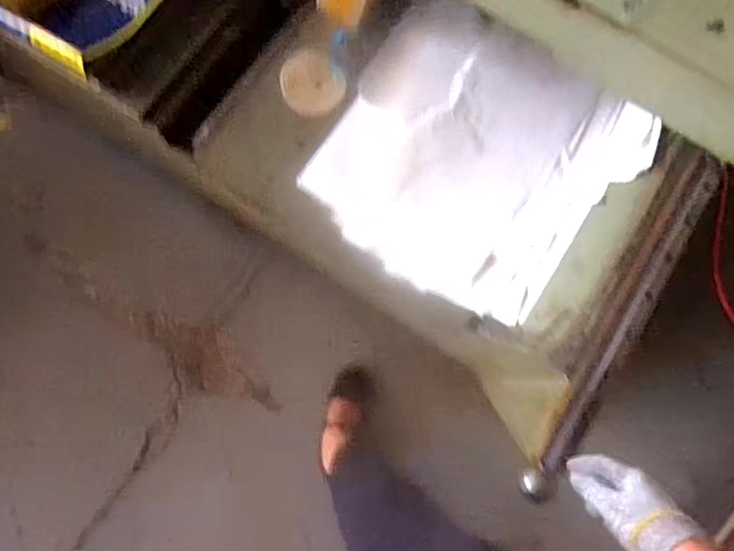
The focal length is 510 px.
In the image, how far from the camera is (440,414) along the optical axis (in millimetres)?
1193

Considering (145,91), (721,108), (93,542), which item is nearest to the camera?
(721,108)

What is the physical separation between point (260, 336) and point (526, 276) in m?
0.703

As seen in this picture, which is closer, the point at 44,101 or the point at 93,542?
the point at 93,542

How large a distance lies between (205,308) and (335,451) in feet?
1.555

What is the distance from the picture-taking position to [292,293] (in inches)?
49.82

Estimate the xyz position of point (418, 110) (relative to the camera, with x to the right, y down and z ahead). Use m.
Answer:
(0.085, -0.271, 0.835)

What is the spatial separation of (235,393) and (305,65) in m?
0.774

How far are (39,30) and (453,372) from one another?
40.83 inches

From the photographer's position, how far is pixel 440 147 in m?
0.840

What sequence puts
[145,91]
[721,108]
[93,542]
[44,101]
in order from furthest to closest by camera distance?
[44,101]
[93,542]
[145,91]
[721,108]

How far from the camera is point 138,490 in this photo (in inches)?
46.39

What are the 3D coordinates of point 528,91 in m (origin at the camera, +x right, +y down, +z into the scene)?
(0.265, -0.302, 0.834)

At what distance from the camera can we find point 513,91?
836mm

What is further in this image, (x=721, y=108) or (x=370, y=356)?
(x=370, y=356)

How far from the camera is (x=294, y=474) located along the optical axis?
1213mm

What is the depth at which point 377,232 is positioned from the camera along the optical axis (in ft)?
2.669

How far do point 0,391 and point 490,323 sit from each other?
1.200 m

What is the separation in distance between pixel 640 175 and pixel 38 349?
56.17 inches

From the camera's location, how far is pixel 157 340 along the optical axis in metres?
1.242

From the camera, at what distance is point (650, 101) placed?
0.807 meters

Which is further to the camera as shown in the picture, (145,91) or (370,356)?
(370,356)

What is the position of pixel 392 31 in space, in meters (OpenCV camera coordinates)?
(0.043, -0.406, 0.845)
